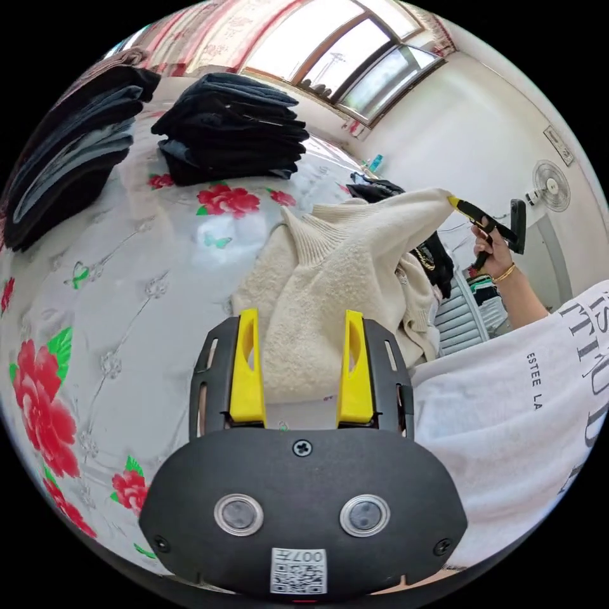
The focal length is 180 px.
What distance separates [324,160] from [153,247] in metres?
1.24

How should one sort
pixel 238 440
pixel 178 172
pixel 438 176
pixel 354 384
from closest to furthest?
pixel 238 440
pixel 354 384
pixel 178 172
pixel 438 176

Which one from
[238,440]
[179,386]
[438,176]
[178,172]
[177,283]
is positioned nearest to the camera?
[238,440]

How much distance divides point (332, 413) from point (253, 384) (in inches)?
9.20

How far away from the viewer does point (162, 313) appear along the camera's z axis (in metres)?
0.21

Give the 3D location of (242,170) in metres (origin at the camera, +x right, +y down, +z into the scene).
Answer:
(-0.180, -0.388, 0.386)

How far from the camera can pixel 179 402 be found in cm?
17.4

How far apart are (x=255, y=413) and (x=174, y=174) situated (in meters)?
0.54

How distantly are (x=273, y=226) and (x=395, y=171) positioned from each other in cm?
236.9

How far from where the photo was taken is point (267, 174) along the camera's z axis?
19.28 inches

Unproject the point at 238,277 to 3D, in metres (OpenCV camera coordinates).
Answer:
(-0.120, -0.057, 0.295)

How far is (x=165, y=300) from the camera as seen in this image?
0.22 metres

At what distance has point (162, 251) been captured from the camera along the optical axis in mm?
238

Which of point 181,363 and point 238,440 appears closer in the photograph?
point 238,440

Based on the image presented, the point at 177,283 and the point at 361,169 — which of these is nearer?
the point at 177,283

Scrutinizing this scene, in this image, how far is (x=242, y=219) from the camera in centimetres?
35.9

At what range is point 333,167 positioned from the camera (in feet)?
3.14

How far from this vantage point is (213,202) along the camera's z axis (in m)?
0.34

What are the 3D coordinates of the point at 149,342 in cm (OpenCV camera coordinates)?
(-21.3, 4.4, 18.2)

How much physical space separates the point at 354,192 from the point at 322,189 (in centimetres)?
30.4

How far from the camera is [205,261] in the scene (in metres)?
0.28

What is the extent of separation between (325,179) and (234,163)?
56.3 cm

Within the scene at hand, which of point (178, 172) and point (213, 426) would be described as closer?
point (213, 426)
